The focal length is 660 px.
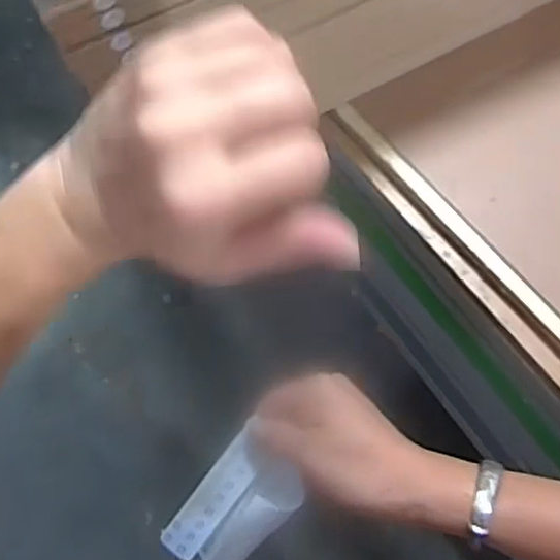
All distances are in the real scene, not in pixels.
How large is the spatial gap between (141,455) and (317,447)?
0.96 m

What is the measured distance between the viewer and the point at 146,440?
1.29 meters

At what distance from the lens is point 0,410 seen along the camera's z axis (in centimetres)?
123.9

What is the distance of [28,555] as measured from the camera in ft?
3.80

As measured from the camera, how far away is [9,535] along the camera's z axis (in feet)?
3.81

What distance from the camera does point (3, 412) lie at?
1.24m

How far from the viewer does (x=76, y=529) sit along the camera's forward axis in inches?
47.18

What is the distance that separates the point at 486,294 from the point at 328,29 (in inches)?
8.31

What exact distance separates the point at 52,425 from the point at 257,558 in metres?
0.45

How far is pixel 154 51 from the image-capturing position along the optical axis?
0.23 metres

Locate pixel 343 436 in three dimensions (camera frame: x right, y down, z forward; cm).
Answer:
(3.7, 8.9, 39.0)

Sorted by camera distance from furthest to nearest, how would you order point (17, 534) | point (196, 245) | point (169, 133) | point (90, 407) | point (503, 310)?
point (90, 407) → point (17, 534) → point (503, 310) → point (196, 245) → point (169, 133)

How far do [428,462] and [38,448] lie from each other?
102.3 cm

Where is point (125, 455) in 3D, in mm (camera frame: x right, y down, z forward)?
(-290, 325, 1273)

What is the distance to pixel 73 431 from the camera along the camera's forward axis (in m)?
1.27

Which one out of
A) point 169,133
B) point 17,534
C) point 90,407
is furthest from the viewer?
point 90,407

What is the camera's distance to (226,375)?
4.399ft

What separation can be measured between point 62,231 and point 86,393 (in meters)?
1.11

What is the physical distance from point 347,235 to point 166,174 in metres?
0.07

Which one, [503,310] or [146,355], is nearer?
[503,310]

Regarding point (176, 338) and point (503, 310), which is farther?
point (176, 338)

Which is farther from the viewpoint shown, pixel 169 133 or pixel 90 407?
pixel 90 407

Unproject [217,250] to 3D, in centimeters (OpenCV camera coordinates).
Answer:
(-2.4, -1.2, 24.8)
